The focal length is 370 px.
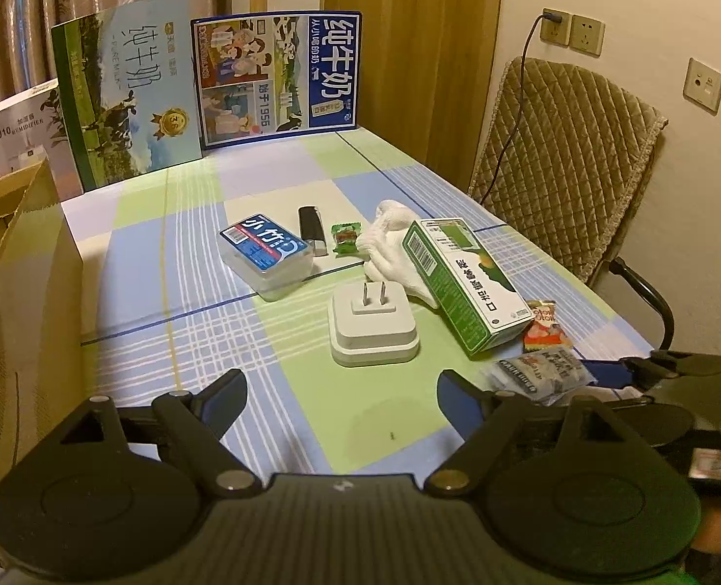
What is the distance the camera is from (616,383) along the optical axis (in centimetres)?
20.0

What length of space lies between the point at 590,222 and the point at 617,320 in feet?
1.533

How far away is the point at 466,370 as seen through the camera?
26.3 cm

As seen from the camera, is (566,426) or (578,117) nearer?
(566,426)

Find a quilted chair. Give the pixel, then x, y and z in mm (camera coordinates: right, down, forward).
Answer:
(563, 161), at (458, -289, 693)

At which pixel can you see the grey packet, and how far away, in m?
(541, 372), 0.208 m

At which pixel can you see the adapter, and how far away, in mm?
[374,325], 255 mm

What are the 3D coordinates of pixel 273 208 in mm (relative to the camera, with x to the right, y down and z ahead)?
(-102, -99, 414)

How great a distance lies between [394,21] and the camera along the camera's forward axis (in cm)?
61.9

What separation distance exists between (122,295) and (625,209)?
33.06 inches

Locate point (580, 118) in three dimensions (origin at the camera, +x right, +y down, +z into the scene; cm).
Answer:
(48.0, -37.0, 62.2)

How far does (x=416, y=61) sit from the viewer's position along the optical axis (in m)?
0.712

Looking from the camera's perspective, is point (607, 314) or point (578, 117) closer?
point (607, 314)

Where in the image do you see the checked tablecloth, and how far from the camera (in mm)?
[166, 269], 323 mm

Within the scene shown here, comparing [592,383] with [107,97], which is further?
[107,97]

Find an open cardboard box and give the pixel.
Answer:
[9,269]

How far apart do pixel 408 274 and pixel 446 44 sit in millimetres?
734

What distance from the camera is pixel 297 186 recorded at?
0.459 meters

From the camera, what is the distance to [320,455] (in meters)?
0.207

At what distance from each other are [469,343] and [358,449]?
112mm

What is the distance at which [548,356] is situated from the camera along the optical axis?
0.223 m

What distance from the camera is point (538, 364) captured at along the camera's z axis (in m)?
0.215
